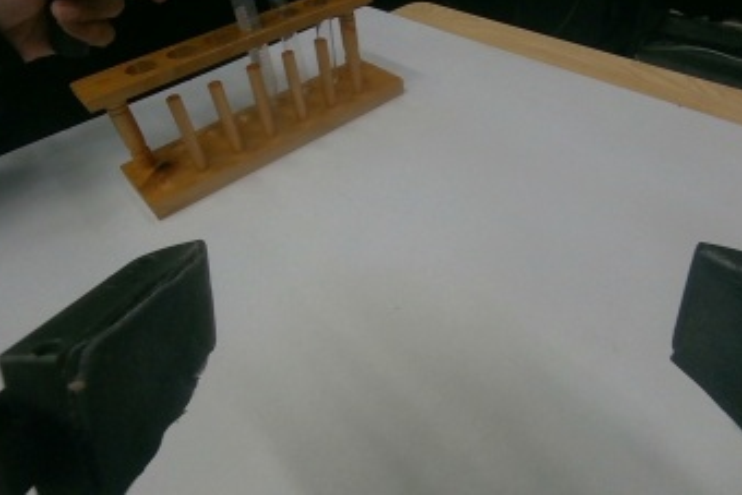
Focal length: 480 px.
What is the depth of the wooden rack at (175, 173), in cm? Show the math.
Real span ≈ 20.1 cm
Opposite edges: (128, 146), (361, 60)
Span in pixels = √((361 - 128)² + (146 - 60)²) = 248 px
Depth = focal length × real span / span in pixels = 480 × 20.1 / 248 = 38.9 cm
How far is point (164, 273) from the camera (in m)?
0.074
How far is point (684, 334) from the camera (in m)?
0.086
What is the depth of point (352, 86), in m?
0.419
